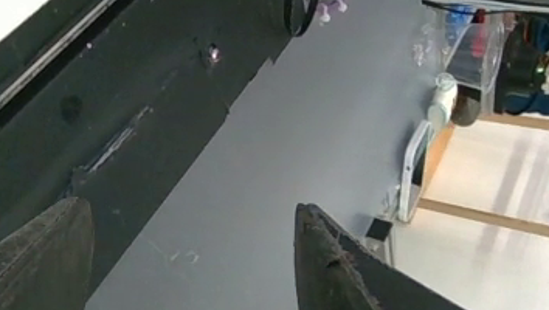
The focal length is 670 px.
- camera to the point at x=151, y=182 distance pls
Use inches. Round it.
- ~17 inches
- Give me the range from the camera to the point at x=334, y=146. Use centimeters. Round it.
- ~70 centimeters
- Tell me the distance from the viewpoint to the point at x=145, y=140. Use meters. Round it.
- ~0.41 meters
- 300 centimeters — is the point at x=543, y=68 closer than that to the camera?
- yes
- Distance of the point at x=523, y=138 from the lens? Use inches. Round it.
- ~119 inches
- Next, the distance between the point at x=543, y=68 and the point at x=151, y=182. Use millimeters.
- ~1293 millimeters
